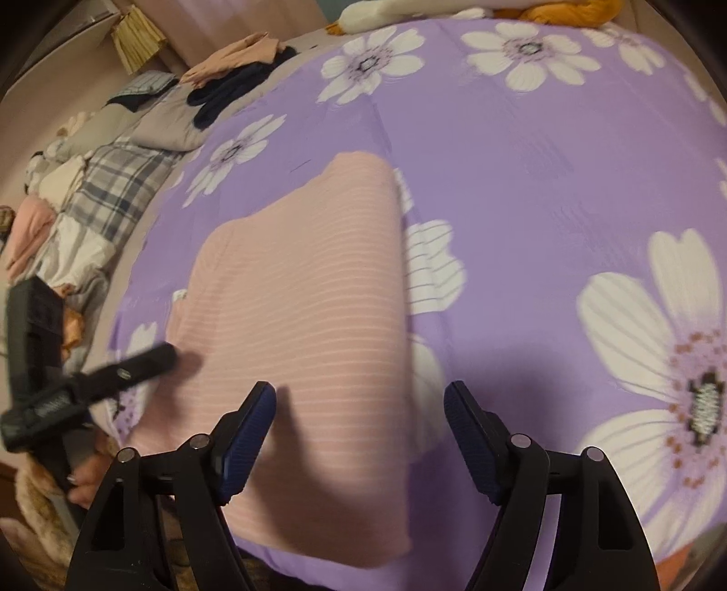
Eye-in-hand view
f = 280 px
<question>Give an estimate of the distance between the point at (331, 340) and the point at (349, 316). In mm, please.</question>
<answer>14</answer>
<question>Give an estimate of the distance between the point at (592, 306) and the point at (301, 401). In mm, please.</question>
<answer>162</answer>
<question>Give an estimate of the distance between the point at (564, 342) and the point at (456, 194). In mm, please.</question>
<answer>129</answer>
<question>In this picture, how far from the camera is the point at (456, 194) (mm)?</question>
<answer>187</answer>
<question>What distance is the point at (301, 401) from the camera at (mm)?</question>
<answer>121</answer>
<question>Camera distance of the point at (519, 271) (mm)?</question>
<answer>145</answer>
